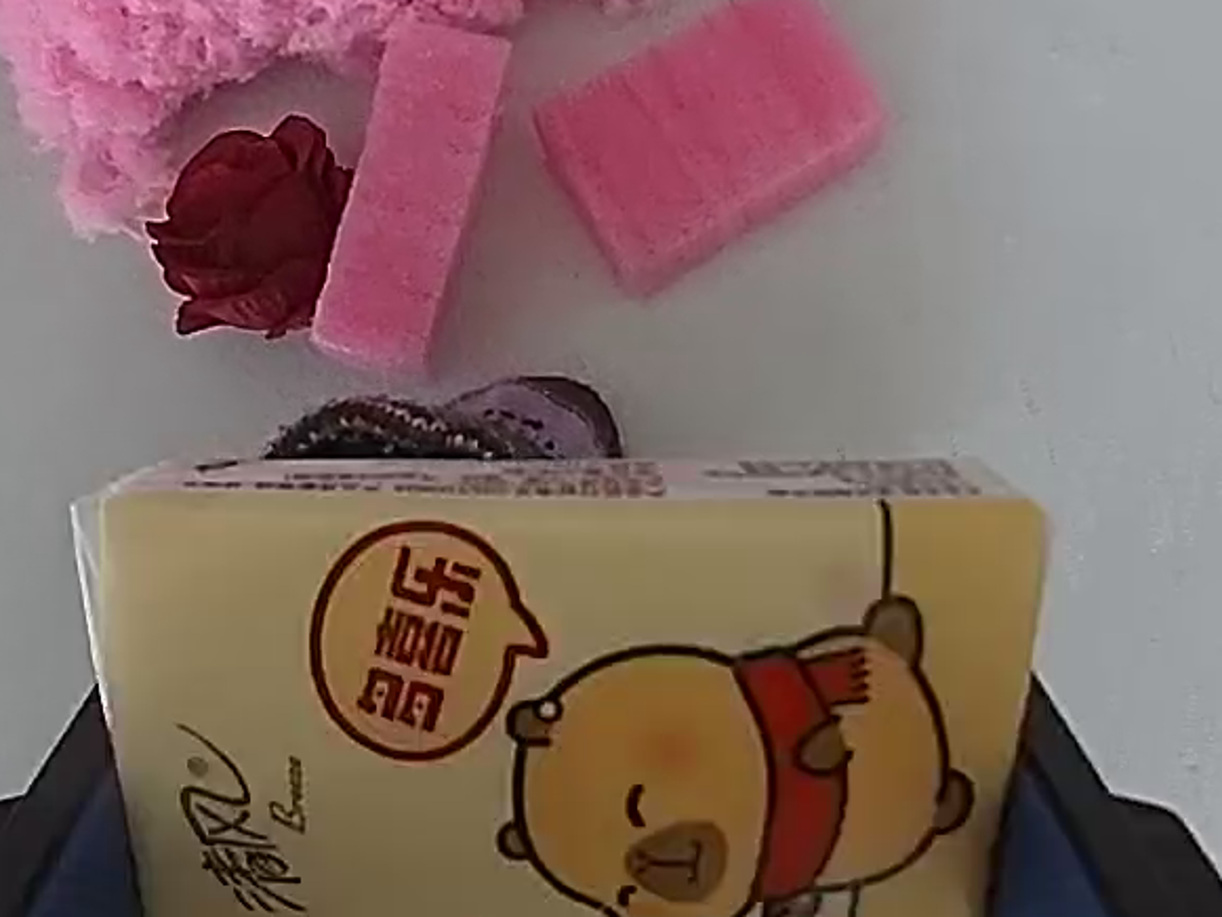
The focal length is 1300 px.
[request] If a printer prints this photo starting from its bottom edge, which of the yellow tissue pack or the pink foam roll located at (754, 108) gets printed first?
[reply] the yellow tissue pack
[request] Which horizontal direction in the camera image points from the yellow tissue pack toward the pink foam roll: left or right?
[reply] right
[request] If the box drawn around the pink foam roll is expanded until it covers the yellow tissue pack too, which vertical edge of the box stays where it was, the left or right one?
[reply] right
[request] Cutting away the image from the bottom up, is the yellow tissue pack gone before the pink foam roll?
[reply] yes
